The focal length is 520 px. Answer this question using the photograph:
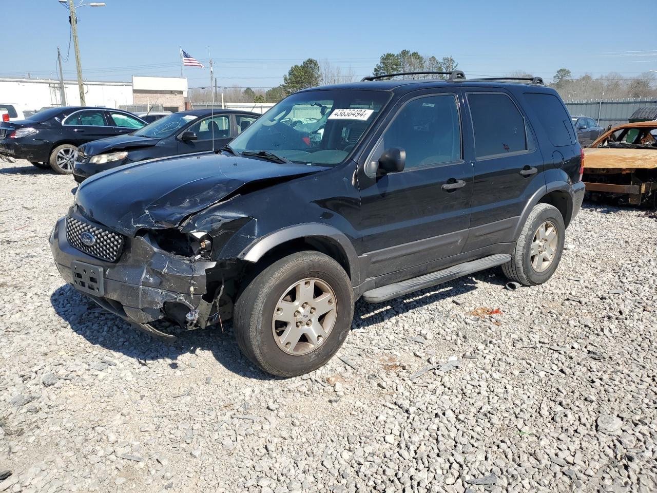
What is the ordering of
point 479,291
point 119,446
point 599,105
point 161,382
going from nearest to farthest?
point 119,446, point 161,382, point 479,291, point 599,105

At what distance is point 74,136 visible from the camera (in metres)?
13.0

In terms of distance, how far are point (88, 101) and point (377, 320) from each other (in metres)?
61.2

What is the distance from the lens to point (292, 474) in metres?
2.79

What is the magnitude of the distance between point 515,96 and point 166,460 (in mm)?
4446

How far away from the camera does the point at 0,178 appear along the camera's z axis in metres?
12.7

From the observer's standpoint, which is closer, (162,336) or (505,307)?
(162,336)

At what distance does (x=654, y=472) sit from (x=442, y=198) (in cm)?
236

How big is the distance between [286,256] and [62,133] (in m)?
11.6

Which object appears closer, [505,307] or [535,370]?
[535,370]

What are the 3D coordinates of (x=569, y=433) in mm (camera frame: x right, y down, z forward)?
(1430, 1107, 3109)

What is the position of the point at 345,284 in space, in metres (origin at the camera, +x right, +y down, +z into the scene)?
(0.12, 0.27, 3.74)

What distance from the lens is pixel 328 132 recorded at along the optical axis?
4.18 metres

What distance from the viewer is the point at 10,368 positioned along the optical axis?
3.75m

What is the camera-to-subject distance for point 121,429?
3135mm

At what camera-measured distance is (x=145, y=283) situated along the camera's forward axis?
3.21 meters

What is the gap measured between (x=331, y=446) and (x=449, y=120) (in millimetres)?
2852

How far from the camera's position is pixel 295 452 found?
296 centimetres

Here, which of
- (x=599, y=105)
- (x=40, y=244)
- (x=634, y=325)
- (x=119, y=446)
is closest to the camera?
(x=119, y=446)

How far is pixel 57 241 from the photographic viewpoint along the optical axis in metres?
3.91

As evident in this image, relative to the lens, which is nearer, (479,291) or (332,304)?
(332,304)

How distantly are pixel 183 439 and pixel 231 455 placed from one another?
0.33m

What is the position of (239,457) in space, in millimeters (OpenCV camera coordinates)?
(-496, 1175, 2922)
